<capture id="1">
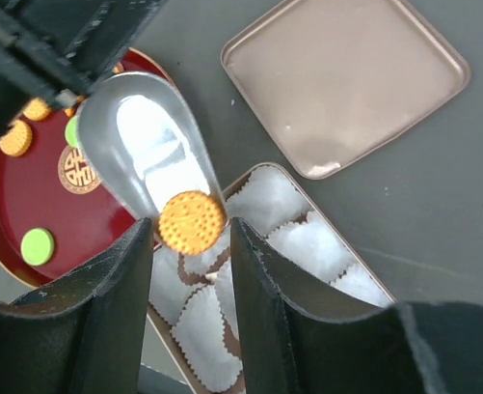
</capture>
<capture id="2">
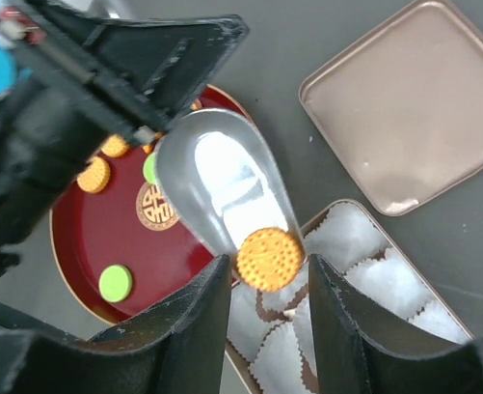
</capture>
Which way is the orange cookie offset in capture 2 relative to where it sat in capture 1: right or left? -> right
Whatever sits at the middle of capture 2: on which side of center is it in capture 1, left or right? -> left
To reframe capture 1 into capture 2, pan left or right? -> left
